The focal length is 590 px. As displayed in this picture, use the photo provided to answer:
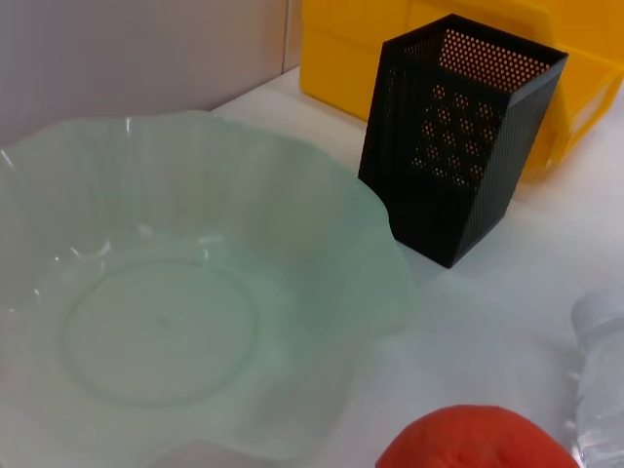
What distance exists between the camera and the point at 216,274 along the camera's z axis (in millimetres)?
316

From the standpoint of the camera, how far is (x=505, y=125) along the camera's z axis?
0.923ft

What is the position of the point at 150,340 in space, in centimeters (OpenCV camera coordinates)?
(-7.3, 4.9, 27.9)

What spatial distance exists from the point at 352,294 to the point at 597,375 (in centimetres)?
11.7

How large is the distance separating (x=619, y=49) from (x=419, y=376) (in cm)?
30.5

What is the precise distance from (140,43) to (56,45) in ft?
0.191

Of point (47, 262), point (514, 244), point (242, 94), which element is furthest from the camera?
point (242, 94)

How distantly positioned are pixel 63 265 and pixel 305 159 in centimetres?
13.6

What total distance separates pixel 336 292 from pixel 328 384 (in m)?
0.048

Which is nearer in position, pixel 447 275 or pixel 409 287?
pixel 409 287

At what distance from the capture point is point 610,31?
42.7cm

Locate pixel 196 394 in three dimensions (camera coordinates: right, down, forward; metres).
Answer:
(-0.048, 0.069, 0.260)

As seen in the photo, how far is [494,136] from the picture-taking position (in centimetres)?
28.1

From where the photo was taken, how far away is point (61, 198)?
30.1cm

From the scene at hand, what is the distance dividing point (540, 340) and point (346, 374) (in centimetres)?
11.1

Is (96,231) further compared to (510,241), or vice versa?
(510,241)

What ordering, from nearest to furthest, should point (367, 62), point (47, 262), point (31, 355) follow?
1. point (31, 355)
2. point (47, 262)
3. point (367, 62)

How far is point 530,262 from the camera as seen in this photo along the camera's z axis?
13.61 inches

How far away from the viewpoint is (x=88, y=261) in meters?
0.311

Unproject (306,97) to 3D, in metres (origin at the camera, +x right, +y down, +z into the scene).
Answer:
(0.001, -0.112, 0.474)

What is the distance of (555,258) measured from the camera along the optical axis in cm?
35.0

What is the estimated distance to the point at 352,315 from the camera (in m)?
0.275
